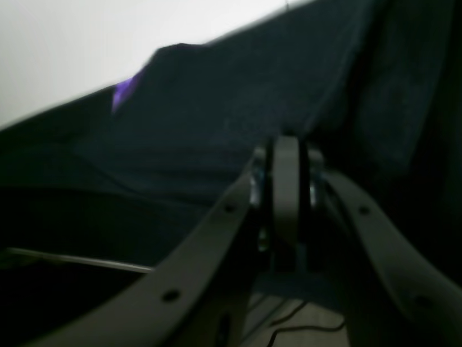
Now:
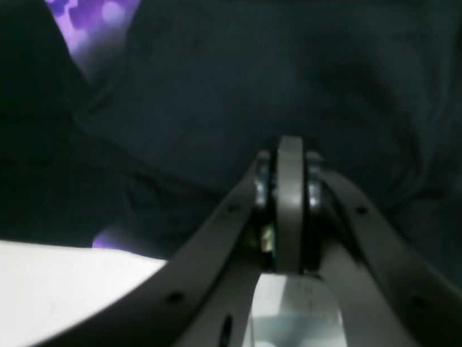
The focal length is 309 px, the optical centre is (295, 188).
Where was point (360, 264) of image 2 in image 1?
on the gripper
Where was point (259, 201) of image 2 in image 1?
on the gripper
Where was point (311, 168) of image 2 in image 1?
on the gripper
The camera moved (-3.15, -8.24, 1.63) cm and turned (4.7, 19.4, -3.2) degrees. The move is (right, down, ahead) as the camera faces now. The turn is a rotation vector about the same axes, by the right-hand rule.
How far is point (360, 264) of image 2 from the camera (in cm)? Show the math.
Match in image 1: it moves with the camera, so can't triangulate
Estimated depth ≈ 6.9 cm
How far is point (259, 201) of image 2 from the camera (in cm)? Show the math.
Match in image 1: it moves with the camera, so can't triangulate
Estimated depth ≈ 9.1 cm
